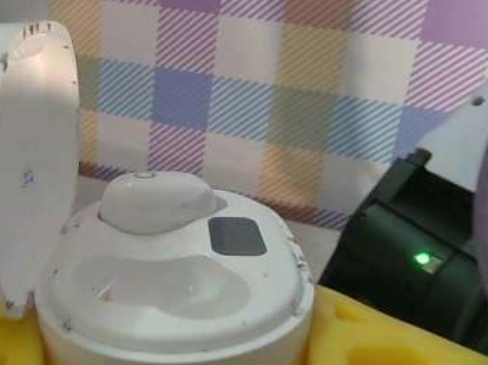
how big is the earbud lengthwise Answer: 0.8 in
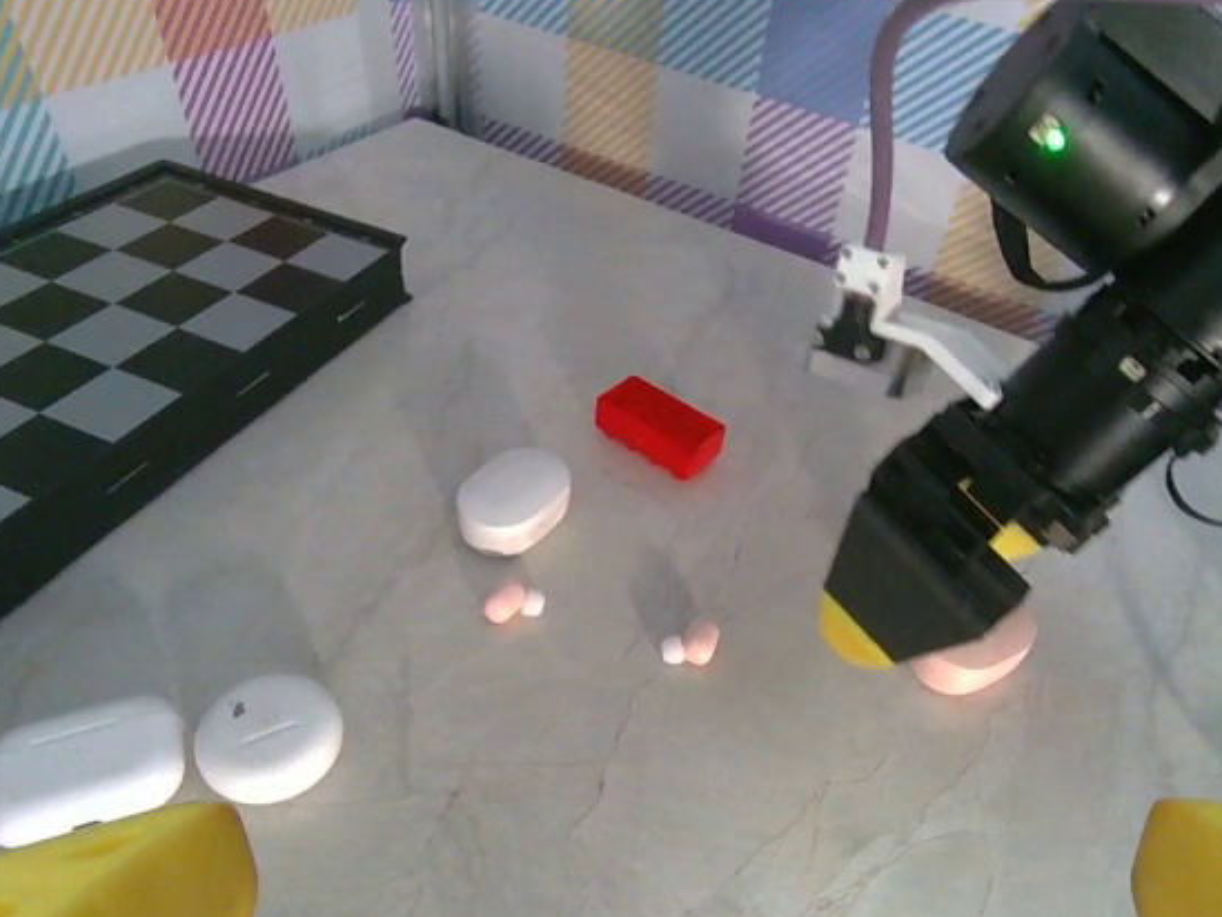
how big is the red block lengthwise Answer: 2.6 in
